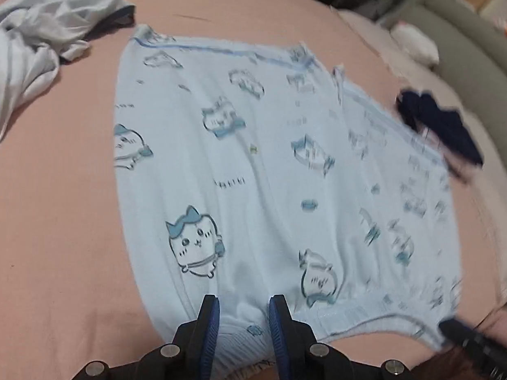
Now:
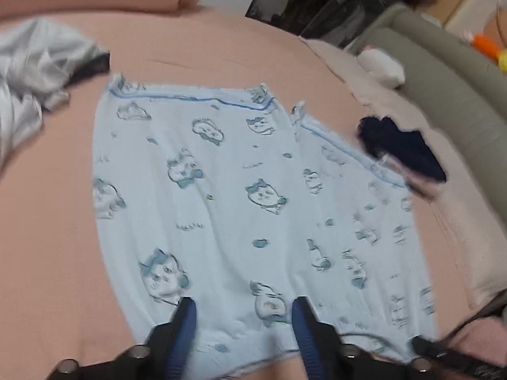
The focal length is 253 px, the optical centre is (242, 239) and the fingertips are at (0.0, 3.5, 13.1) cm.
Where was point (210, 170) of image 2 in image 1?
[250, 122]
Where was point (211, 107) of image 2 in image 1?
[248, 60]
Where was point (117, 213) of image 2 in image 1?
[141, 164]
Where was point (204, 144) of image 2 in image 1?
[243, 95]
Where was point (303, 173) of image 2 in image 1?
[349, 136]
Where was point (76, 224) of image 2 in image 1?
[92, 175]
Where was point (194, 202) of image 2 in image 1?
[233, 155]
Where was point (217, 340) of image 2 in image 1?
[252, 321]
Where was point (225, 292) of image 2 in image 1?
[267, 262]
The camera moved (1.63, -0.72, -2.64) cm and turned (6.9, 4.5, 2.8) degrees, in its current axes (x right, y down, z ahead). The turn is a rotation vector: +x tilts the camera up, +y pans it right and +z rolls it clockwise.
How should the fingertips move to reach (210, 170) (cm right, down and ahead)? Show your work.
Same point in image 1: (250, 122)
Lens distortion: too large to triangulate
Depth ≈ 21.5 cm
Right of the camera ≈ -2.8 cm
Down from the camera ≈ -6.0 cm
Offset = (right, down, depth) − fingertips = (-2.8, -6.0, 21.5) − (0.0, 3.5, 13.1) = (-2.8, -9.5, 8.4) cm
Between the fingers? no
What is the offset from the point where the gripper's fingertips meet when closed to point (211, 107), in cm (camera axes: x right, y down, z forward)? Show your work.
Same point in image 1: (248, 60)
Lens distortion: too large to triangulate
Depth ≈ 27.4 cm
Right of the camera ≈ -3.8 cm
Down from the camera ≈ -16.0 cm
Offset = (right, down, depth) − fingertips = (-3.8, -16.0, 27.4) − (0.0, 3.5, 13.1) = (-3.8, -19.5, 14.3) cm
Between the fingers? no
